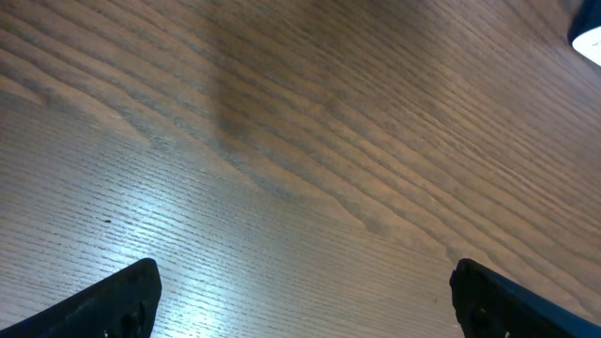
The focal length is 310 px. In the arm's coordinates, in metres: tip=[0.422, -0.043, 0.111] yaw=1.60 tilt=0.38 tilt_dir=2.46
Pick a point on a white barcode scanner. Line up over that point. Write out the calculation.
White barcode scanner: at (585, 29)
Going straight down, the gripper lands at: (257, 190)
Gap right in the picture ~ 0.247 m
Gap up in the picture ~ 0.117 m
Picture right, in the arm's axes = (cos(yaw), sin(yaw)) = (cos(1.60), sin(1.60)) = (-0.029, 1.000)
Picture up, in the arm's axes = (-sin(yaw), cos(yaw)) = (-1.000, -0.029)
Move = gap right * picture right + gap up * picture up = 0.247 * (-0.029, 1.000) + 0.117 * (-1.000, -0.029) = (-0.124, 0.244) m
Target = tip + move = (0.422, -0.043) + (-0.124, 0.244) = (0.298, 0.201) m
Length of the move = sqrt((-0.124)**2 + 0.244**2) = 0.274 m
Lined up before moving (within 0.02 m)? 0.274 >= 0.02, so no
